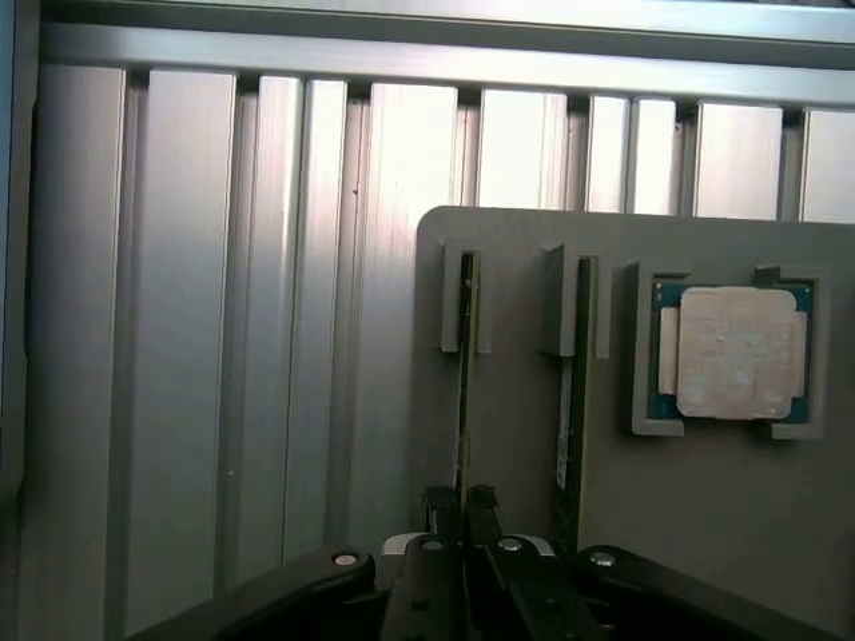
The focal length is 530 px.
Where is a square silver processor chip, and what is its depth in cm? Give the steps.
Location: (740, 343)
Endpoints: (740, 287), (740, 418)
Apparent size = 418 - 287 = 131 px
True size ~ 4.3 cm
Distance = focal length * true size / apparent size = 530 * 4.3 / 131 = 17.4 cm
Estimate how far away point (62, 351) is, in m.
0.19
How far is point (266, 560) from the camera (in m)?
0.19
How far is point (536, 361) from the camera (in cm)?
18.3
